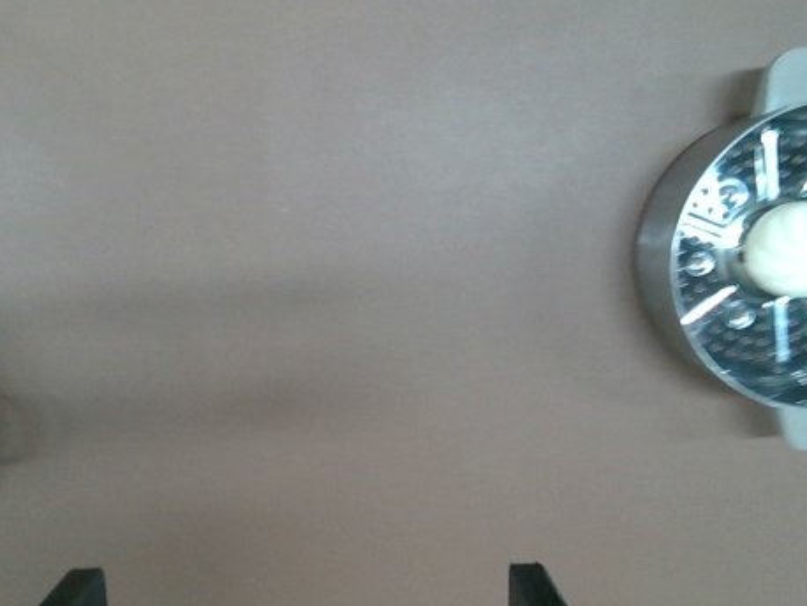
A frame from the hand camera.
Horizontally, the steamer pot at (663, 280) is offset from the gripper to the right.
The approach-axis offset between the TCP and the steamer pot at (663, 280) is 14.5 inches.
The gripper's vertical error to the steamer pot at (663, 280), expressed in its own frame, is 2.1 inches up.
